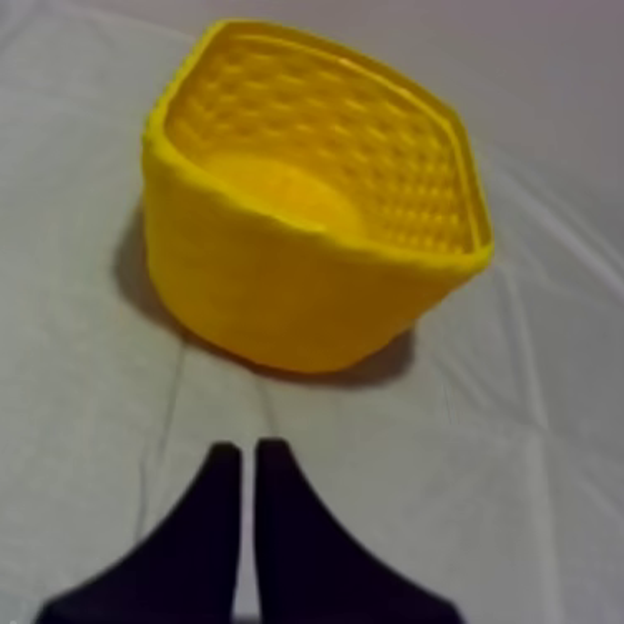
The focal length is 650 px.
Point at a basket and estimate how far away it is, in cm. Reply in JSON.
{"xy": [322, 198], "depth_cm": 46.0}
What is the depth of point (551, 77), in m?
0.588
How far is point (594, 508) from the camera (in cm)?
35.5
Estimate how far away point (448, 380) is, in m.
0.387
